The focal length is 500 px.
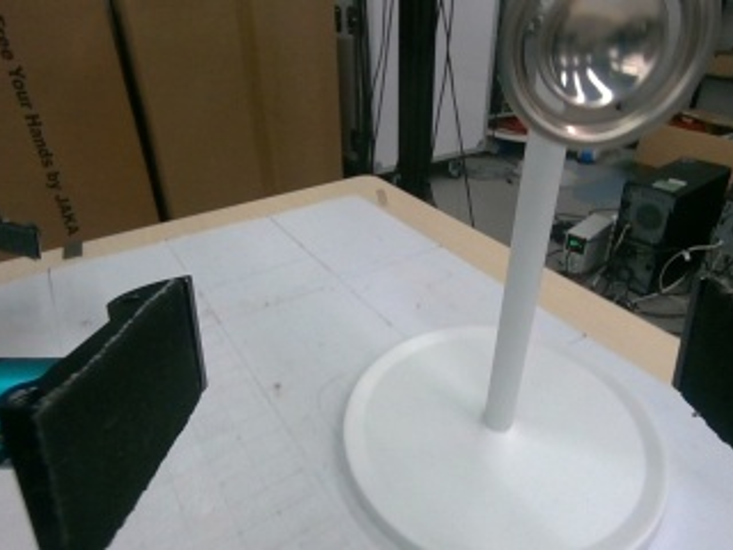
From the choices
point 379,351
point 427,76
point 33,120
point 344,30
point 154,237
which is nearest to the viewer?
point 379,351

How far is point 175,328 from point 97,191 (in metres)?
2.010

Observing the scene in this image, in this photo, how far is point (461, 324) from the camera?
0.442 meters

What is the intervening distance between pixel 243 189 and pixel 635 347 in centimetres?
180.1

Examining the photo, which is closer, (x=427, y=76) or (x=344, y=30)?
(x=427, y=76)

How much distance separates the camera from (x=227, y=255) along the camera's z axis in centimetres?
56.7

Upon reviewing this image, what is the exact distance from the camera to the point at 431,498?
0.281 meters

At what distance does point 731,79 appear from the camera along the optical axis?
2382mm

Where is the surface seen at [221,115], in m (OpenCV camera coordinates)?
(-0.534, -0.587, 1.851)

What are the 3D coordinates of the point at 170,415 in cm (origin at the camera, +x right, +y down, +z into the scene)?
(-3.1, 2.3, 8.1)

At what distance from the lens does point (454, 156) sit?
8.463 feet

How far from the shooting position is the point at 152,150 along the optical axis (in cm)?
185.4

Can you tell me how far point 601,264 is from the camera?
1.687 meters

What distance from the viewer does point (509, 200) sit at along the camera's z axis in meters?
2.334

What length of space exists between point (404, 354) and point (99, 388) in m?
0.337

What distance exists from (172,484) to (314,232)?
1.164 feet

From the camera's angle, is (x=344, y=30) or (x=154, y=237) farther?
(x=344, y=30)
